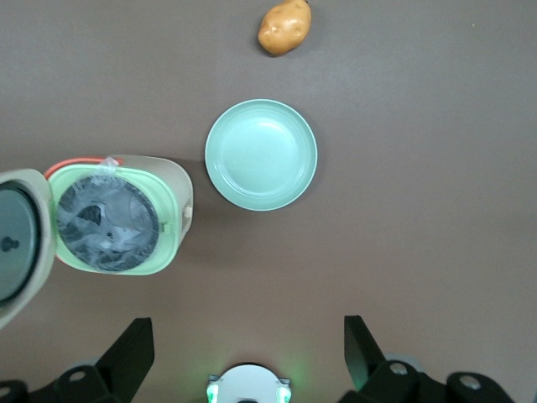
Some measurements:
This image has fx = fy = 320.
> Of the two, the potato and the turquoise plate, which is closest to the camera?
the potato
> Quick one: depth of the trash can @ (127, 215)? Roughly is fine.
~17 inches
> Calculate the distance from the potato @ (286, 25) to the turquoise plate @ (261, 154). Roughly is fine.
~8 inches
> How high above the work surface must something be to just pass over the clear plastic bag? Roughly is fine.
~7 inches
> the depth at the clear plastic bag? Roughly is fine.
~17 inches
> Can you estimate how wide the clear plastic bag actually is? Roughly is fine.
~5 inches
